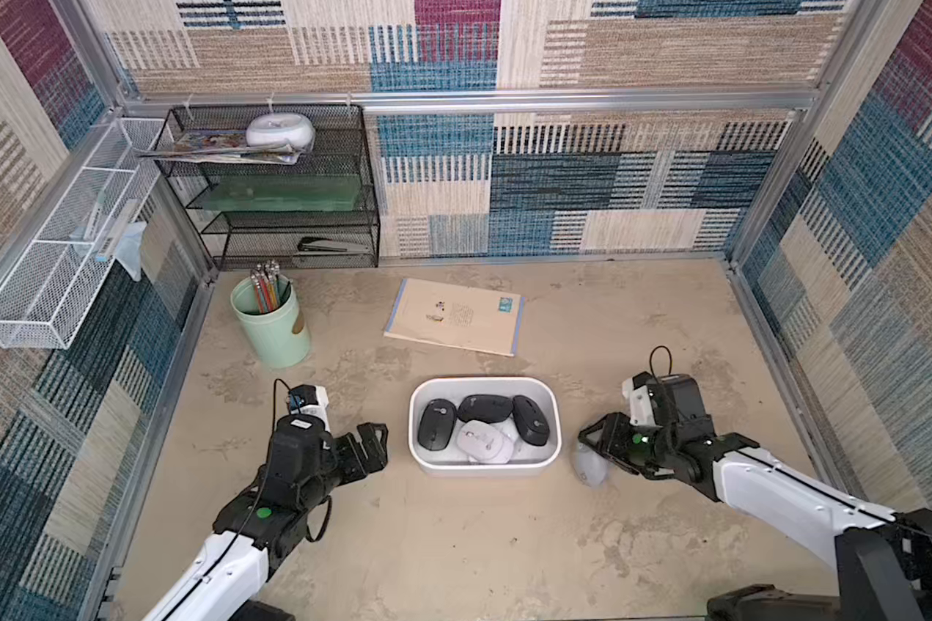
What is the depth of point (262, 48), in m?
0.892
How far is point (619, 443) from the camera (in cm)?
80.6
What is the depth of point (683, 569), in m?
0.829
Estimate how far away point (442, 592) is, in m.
0.814
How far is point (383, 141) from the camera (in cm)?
104.6
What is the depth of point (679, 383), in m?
0.714
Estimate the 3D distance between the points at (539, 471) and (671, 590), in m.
0.249
